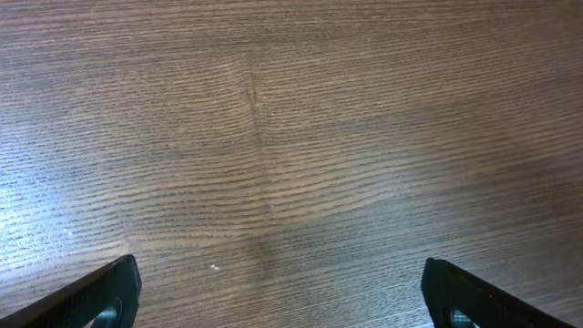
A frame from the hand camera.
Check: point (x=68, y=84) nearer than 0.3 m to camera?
Yes
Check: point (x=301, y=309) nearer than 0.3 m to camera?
Yes
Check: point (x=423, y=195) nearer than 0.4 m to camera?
Yes
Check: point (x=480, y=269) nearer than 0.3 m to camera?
Yes
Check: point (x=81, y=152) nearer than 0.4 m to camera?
Yes
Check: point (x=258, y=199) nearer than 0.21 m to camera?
Yes
